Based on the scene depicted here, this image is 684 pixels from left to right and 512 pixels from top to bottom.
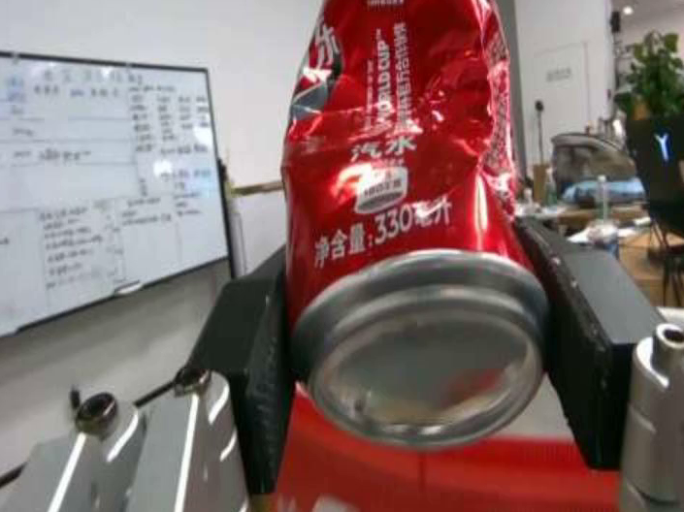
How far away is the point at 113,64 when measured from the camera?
93.27 inches

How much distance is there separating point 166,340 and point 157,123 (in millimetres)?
955

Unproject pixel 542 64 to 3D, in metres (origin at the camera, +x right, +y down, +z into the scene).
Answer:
(2.253, -1.609, 5.089)

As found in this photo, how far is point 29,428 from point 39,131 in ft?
3.331

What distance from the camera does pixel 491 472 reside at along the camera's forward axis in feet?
0.731

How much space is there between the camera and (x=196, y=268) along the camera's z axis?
9.162 feet

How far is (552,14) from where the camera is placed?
494.9cm

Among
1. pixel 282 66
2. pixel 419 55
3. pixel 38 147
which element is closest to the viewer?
pixel 419 55

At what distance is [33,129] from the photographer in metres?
2.071

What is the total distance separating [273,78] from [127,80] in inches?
47.11

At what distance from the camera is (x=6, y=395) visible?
2.174m

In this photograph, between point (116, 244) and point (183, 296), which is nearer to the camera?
point (116, 244)

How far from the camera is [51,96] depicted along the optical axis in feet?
7.002

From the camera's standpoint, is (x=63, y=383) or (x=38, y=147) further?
(x=63, y=383)

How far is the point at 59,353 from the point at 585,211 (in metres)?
2.605

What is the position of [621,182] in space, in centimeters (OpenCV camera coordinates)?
(147.0, -28.7, 238.0)

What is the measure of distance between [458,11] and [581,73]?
18.446 feet

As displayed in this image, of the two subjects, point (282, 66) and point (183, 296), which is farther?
point (282, 66)

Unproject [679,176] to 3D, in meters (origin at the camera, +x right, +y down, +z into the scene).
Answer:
(1.034, -0.180, 1.371)

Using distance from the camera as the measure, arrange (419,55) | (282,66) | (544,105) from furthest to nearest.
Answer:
1. (544,105)
2. (282,66)
3. (419,55)

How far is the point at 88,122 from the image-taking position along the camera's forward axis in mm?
2262

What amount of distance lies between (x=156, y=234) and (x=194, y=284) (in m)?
0.525

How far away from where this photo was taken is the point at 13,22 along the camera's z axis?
83.58 inches
